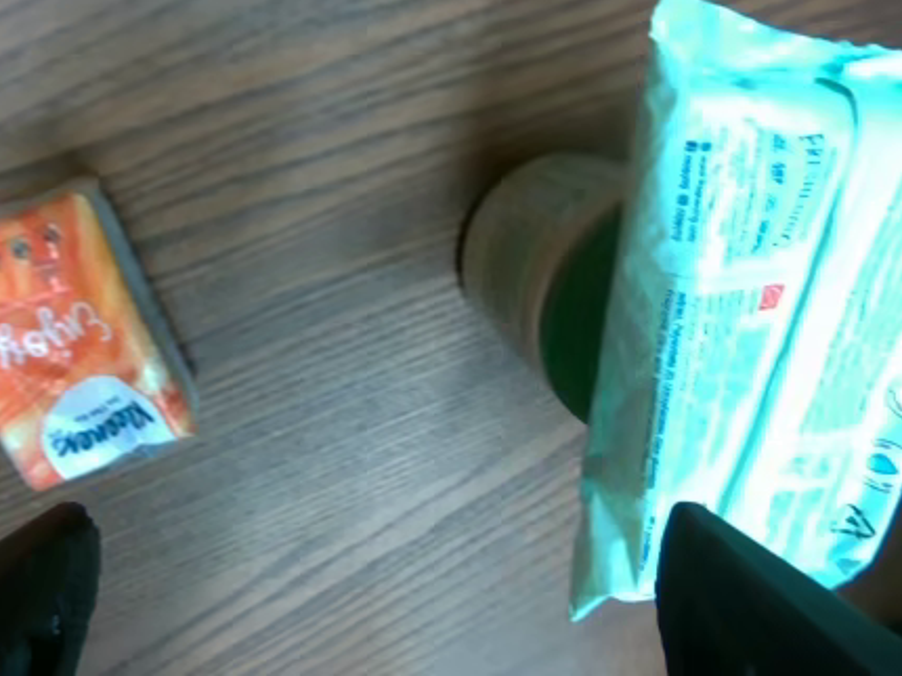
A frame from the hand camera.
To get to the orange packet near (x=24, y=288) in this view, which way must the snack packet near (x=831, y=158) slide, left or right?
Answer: Left
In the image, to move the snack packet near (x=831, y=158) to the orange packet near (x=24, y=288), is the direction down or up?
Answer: Down
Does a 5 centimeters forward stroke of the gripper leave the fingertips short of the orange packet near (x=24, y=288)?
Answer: Yes
